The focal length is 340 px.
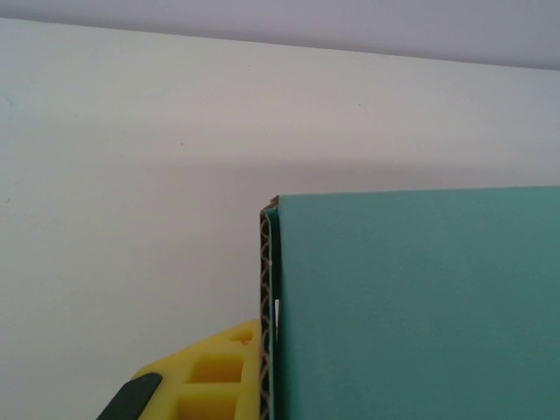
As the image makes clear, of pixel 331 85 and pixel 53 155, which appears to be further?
pixel 331 85

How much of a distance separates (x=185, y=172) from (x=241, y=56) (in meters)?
0.187

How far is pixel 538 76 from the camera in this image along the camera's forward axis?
488 mm

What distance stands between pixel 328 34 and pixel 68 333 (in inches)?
16.55

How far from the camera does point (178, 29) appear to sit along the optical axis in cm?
40.3

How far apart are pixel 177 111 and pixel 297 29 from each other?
200mm

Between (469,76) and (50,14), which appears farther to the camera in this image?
(469,76)

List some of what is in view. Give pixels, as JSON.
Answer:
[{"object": "raised teal panel", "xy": [411, 306]}]

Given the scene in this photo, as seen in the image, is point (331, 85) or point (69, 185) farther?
point (331, 85)

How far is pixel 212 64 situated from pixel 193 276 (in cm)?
25.2

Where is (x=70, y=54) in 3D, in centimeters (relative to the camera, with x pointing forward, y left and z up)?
(35.0, 21.3, 16.0)

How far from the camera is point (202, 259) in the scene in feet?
0.807

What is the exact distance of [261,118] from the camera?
341mm

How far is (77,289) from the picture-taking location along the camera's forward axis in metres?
0.220

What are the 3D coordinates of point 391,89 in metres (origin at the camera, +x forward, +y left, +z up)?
(0.408, -0.137, 0.144)

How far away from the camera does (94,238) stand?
242mm

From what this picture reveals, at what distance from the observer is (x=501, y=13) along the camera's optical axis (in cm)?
43.3

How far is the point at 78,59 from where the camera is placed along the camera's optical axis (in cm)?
34.9
